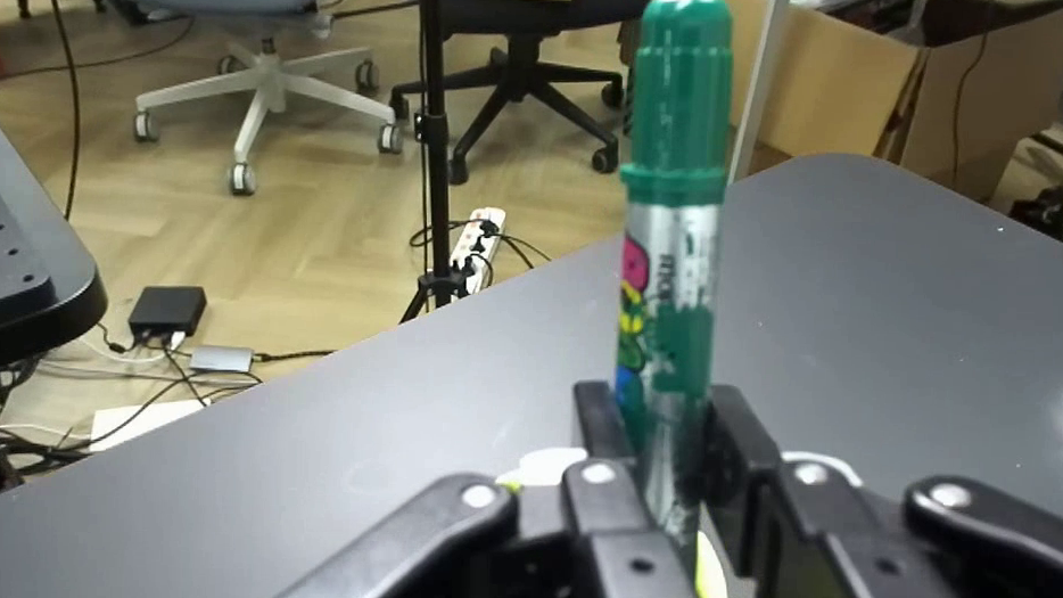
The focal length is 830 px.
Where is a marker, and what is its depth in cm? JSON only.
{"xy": [685, 63], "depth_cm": 13.9}
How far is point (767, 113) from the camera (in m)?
1.774
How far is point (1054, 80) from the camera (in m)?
1.724
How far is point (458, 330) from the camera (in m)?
0.468
